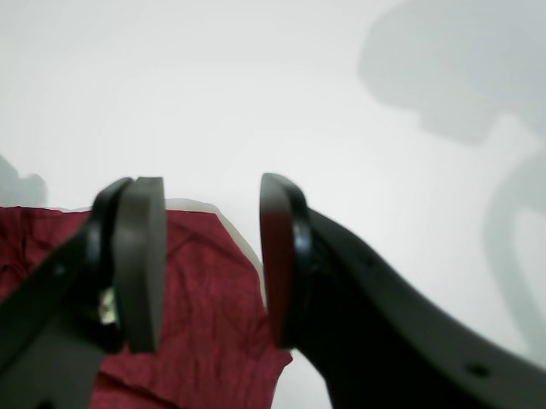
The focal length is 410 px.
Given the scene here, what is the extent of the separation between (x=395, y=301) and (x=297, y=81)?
0.194 metres

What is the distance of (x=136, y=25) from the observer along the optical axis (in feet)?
0.907

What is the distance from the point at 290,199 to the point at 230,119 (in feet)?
0.608

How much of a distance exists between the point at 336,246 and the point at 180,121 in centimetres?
21.8

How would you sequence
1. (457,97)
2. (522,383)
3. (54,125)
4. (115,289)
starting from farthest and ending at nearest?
1. (54,125)
2. (457,97)
3. (115,289)
4. (522,383)

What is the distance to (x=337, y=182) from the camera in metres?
0.247

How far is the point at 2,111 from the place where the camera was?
337 mm

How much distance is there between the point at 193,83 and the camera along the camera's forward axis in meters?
0.270

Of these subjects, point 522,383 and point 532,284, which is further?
point 532,284

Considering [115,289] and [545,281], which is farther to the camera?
[545,281]

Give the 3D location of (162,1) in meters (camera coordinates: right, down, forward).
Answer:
(-0.073, -0.134, 0.267)

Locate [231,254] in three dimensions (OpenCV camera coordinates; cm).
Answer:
(-2.8, 3.3, 27.2)

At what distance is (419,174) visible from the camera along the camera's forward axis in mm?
232

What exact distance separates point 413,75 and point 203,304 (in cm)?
18.8

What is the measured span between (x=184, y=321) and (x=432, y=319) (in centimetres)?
24.8

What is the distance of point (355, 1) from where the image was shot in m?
0.228

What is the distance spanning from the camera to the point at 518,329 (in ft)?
0.749

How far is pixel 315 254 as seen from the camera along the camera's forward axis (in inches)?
3.41

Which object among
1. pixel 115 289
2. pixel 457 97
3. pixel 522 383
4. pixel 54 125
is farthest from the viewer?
pixel 54 125

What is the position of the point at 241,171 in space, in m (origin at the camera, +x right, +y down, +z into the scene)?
(-0.021, -0.022, 0.268)

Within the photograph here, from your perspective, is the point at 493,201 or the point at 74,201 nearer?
the point at 493,201

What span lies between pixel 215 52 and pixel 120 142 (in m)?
0.101

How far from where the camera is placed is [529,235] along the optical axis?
22.0 centimetres
